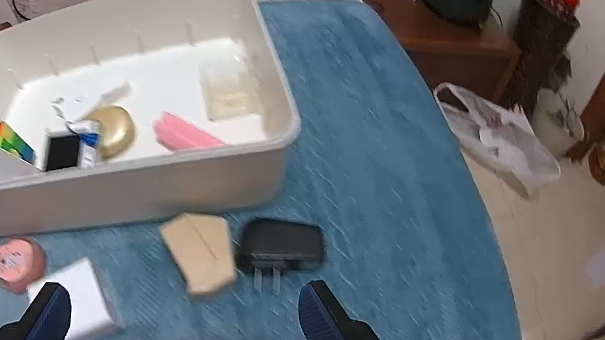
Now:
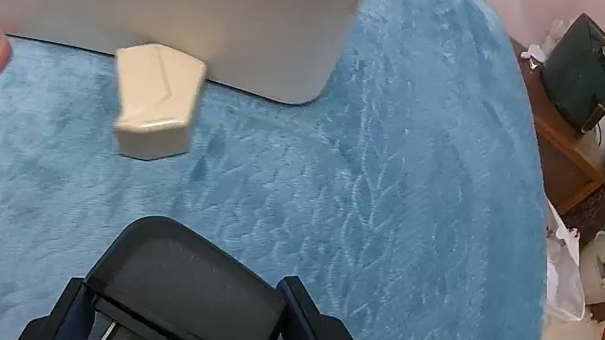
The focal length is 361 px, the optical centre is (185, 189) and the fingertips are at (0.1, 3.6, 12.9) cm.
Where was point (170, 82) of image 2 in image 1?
[211, 246]
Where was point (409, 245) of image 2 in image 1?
[380, 251]
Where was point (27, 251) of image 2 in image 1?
out of view
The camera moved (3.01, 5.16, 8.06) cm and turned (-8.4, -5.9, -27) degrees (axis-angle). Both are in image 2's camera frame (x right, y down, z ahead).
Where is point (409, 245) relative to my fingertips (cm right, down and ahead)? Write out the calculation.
Same point in image 1: (380, 251)
Lens distortion: too large to triangulate
Depth by eye ≈ 14.6 cm
Right of the camera ≈ 10.6 cm
Down from the camera ≈ 2.6 cm
From the fingertips = (right, down, depth) - fingertips = (10.6, 2.6, 14.6) - (0.1, 3.6, 12.9) = (10.5, -1.0, 1.7) cm
Between the fingers? no
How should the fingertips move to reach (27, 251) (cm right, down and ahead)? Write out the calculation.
Same point in image 1: out of view, so can't triangulate
Depth by eye ≈ 15.2 cm
Right of the camera ≈ -7.3 cm
Down from the camera ≈ 2.8 cm
From the fingertips = (right, down, depth) - fingertips = (-7.3, 2.8, 15.2) - (0.1, 3.6, 12.9) = (-7.4, -0.8, 2.3) cm
Between the fingers? no
